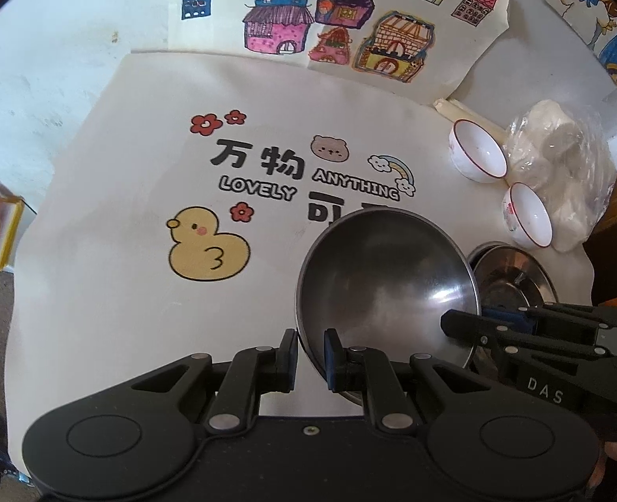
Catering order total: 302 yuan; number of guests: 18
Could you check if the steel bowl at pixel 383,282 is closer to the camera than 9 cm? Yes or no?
no
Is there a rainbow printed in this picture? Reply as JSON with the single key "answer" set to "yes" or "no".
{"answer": "yes"}
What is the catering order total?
302 yuan
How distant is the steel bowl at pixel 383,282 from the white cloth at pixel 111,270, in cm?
roughly 20.4 cm
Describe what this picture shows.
A black gripper holds a shiny metal bowl over a white printed covering, with more bowls and a clear plastic bag off to the right.
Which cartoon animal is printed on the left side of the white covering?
A yellow duck
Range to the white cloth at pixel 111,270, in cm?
roughly 19.5 cm
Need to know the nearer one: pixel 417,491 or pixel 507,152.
pixel 417,491
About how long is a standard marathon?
A standard marathon is about 42.2 kilometres long.
